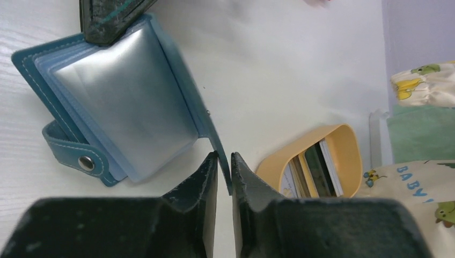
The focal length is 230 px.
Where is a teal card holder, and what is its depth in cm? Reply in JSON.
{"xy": [173, 133], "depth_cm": 16.4}
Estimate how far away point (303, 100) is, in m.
0.343
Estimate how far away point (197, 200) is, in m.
0.073
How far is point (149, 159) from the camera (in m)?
0.162
